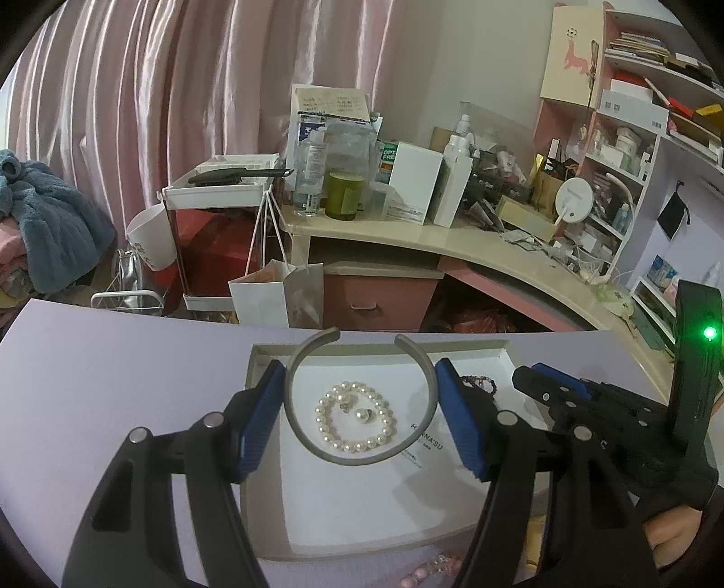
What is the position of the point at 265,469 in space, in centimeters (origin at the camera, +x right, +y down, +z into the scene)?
(-7.5, 13.7, 17.7)

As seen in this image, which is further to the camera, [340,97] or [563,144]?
[563,144]

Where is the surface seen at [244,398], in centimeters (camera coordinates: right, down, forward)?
(-3.8, 3.4, 8.1)

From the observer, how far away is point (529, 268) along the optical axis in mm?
626

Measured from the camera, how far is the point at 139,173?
2.045 ft

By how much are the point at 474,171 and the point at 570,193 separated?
1.211 feet

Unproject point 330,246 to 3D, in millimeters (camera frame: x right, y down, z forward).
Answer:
(-75, -113, 650)

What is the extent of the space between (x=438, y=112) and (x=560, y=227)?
0.588 meters

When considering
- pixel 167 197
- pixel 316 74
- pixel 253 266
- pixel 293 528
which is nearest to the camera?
pixel 293 528

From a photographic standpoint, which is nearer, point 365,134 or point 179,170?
point 365,134

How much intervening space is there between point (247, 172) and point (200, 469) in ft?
1.873

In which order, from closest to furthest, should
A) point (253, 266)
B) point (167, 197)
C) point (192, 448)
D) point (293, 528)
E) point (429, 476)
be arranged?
1. point (192, 448)
2. point (293, 528)
3. point (429, 476)
4. point (167, 197)
5. point (253, 266)

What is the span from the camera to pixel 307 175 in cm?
52.5

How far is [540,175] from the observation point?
853 mm

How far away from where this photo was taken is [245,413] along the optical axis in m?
0.074

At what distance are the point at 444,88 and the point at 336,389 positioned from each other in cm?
99.4

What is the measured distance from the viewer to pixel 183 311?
57.7 centimetres

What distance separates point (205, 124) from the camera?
64.9cm

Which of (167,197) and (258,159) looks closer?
(167,197)

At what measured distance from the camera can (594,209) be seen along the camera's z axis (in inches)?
26.09

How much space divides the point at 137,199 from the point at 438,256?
99.2 cm

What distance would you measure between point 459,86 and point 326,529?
1.145 meters

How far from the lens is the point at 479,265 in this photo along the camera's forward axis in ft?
2.207
